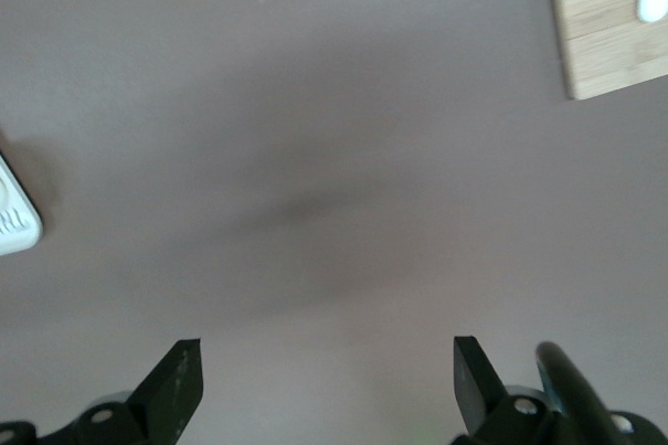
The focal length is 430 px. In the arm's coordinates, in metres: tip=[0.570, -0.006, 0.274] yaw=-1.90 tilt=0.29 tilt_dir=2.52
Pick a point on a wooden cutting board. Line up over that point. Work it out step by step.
Wooden cutting board: at (614, 51)
Going straight down, the gripper lands at: (366, 140)
Error right in the image ≈ 0.212 m
Error up in the image ≈ 0.085 m
Image right, in the arm's axes = (cos(yaw), sin(yaw)) = (cos(-1.90), sin(-1.90)) = (-0.323, -0.946)
Image up, in the arm's axes = (-sin(yaw), cos(yaw)) = (0.946, -0.323)
Move = error right × image right + error up × image up = 0.212 × (-0.323, -0.946) + 0.085 × (0.946, -0.323) = (0.012, -0.228) m
Goal = tip + move = (0.570, -0.006) + (0.012, -0.228) = (0.582, -0.234) m
Distance to move = √(0.012² + (-0.228)²) = 0.228 m
Lined up already (within 0.02 m)? 0.228 ≥ 0.02, so no
